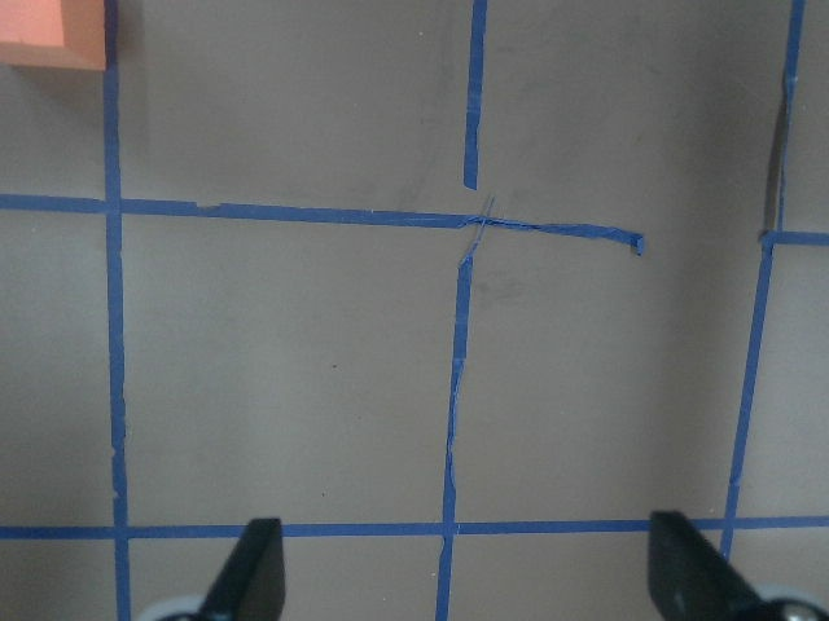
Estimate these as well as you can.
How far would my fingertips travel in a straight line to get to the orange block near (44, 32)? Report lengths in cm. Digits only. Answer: 35.9
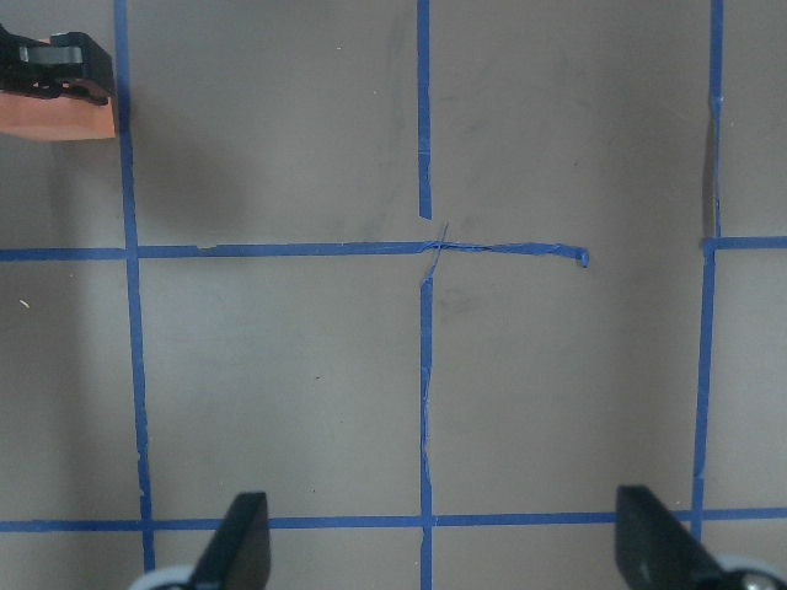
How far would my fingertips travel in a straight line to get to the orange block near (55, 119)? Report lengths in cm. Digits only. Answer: 40.1
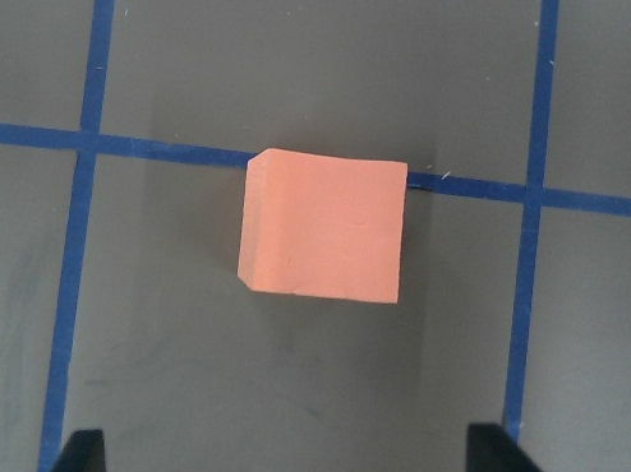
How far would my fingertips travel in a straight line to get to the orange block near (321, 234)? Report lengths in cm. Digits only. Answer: 10.1
